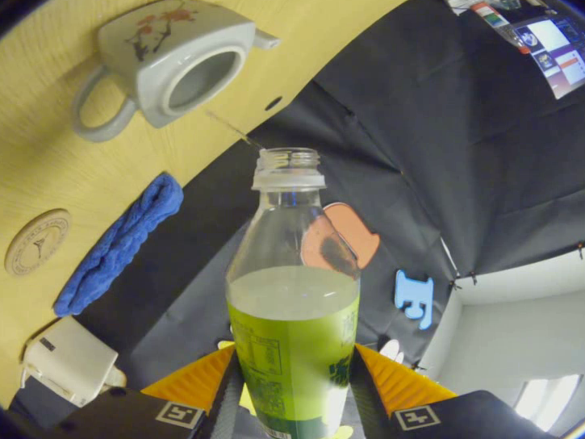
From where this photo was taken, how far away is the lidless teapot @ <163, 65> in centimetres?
Roughly 8.0 centimeters from the viewpoint.

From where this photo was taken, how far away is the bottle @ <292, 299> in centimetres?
Roughly 8.9 centimeters from the viewpoint.

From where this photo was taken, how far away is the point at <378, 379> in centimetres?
Roughly 8.6 centimeters from the viewpoint.

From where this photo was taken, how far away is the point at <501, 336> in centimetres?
Roughly 163.4 centimeters from the viewpoint.

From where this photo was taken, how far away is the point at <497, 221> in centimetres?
Roughly 98.8 centimeters from the viewpoint.

